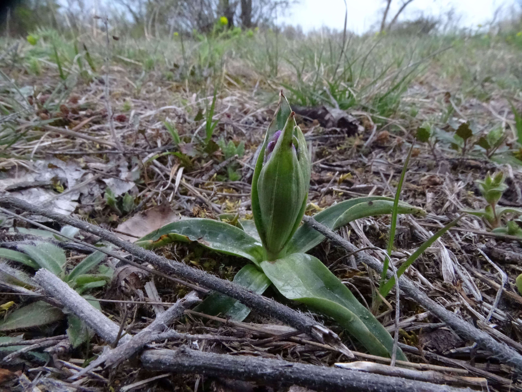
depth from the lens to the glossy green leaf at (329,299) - 13.0 centimeters
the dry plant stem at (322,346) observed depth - 12.0 centimeters
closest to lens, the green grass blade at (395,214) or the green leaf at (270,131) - The green grass blade
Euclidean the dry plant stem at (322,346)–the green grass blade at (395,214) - 5.7 centimeters
